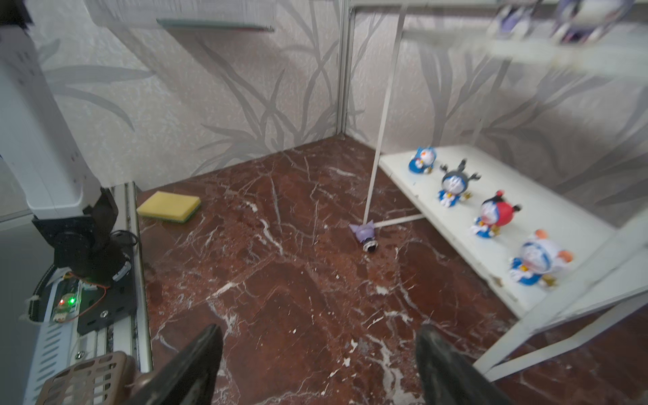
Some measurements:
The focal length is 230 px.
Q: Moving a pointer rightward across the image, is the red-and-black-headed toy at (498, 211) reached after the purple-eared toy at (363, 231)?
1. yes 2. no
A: 1
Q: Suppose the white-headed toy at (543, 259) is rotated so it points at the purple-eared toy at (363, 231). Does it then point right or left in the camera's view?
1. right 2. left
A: 2
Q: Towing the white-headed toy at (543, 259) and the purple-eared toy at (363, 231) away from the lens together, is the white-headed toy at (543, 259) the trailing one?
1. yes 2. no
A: 1
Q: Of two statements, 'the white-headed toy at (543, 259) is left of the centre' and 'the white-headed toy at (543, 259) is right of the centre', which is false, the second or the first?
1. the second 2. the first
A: 2
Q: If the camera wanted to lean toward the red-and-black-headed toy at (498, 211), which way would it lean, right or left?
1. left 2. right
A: 2
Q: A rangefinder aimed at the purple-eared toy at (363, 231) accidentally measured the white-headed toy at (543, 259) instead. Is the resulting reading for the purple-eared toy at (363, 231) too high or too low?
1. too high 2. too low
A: 2
